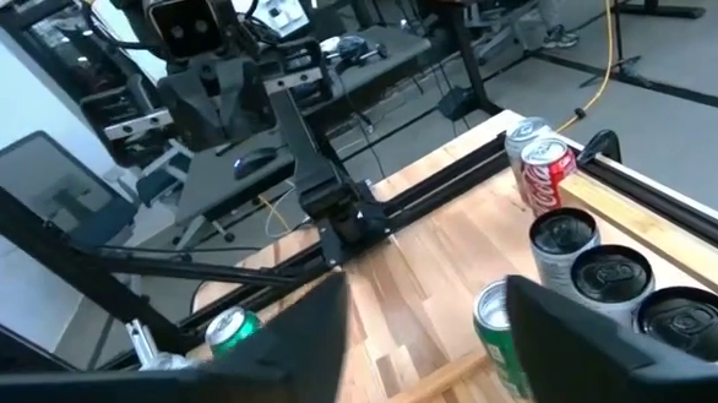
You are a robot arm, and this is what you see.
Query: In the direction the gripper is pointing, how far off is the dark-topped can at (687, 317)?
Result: 110 mm
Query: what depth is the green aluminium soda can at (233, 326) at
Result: 479 mm
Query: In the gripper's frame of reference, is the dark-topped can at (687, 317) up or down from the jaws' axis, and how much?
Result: 86 mm down
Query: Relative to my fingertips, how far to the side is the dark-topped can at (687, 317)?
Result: 167 mm to the right
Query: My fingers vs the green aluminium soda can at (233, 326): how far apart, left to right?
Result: 213 mm to the left
